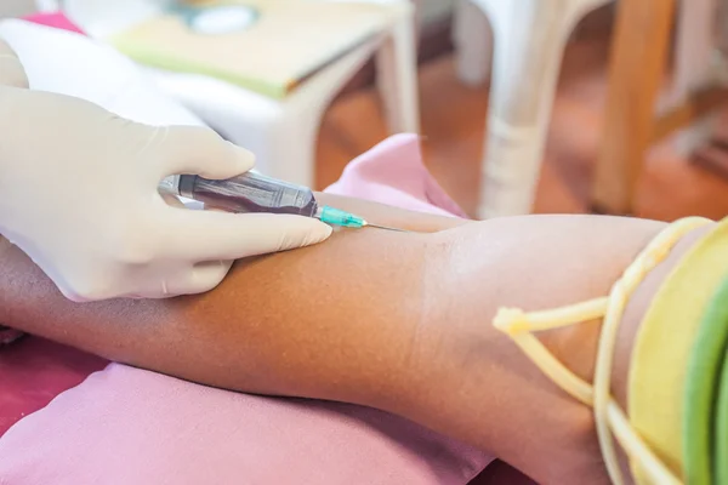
(1) Tell me how far into the scene the syringe sits, measured from the camera. No need to be exact.
Solution: The camera is 565mm from the syringe.
(2) Depth to the surface at (x=527, y=302), please. No need to be exact.
Solution: I'd say 498mm.
(3) Find the depth of the surface at (x=306, y=309). No need to be exact.
Solution: Around 542mm.
(4) Please report the distance between the lens and the surface at (x=108, y=123). No need to be exact.
Solution: About 545mm from the camera.
(5) From where this photo was taken, how far away is the surface at (x=465, y=275)? No need to be exact.
Solution: It's about 527mm away.
